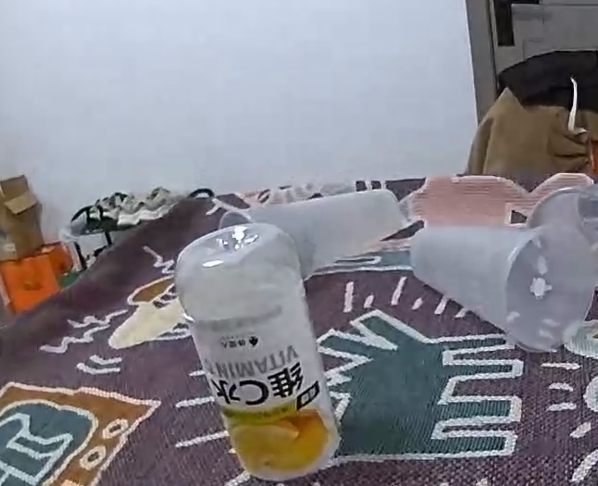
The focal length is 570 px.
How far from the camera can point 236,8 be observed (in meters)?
1.96

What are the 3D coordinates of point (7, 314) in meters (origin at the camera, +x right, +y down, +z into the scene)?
(-1.601, 0.321, 2.814)

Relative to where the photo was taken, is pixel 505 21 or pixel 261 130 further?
pixel 261 130

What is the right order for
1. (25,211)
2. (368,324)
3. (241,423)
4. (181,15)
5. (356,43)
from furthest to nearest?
(25,211) > (181,15) > (356,43) > (368,324) > (241,423)

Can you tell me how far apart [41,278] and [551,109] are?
7.838 feet

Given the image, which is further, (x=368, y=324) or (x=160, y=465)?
(x=368, y=324)

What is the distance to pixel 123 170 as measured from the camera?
2.37 metres

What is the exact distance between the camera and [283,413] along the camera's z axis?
279 mm

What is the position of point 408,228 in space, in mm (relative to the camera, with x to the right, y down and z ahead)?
(122, -17, 635)

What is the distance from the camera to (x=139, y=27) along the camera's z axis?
210.7 cm

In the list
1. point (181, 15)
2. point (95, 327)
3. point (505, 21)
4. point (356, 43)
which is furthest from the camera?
point (181, 15)

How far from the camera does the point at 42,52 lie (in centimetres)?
230.4

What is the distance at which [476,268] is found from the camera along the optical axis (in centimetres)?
37.9

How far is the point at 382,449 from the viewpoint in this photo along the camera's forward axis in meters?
0.30

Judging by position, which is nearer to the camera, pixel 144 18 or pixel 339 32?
pixel 339 32

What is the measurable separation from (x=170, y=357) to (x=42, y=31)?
2350 mm

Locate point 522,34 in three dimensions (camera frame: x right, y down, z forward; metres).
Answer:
(0.682, -0.694, 1.653)

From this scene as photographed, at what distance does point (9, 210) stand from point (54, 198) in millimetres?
235

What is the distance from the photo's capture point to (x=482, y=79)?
5.757 ft

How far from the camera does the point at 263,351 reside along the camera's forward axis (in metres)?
0.27

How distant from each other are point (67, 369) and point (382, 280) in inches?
11.85

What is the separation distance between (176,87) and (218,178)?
0.40 m

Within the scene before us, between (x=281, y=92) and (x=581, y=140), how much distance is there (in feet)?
3.87
